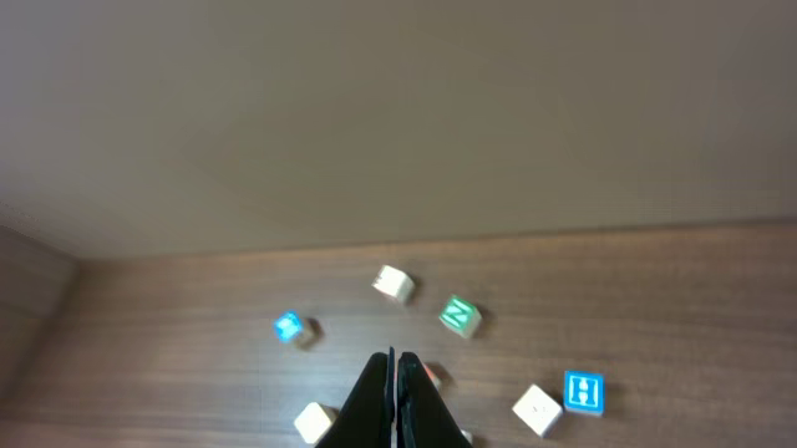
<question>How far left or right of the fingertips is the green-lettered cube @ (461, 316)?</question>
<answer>Right by 0.067 m</answer>
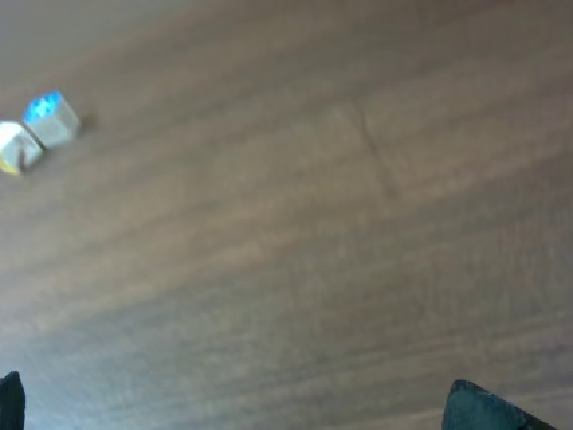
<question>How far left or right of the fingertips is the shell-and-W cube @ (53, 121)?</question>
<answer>Left by 0.156 m</answer>
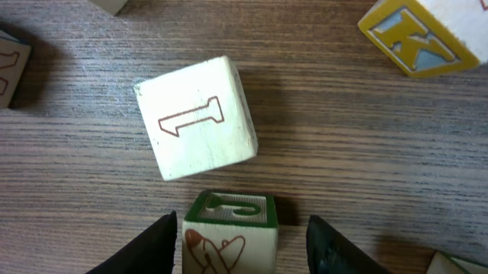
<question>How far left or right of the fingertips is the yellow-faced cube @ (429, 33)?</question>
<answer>Right by 0.052 m</answer>
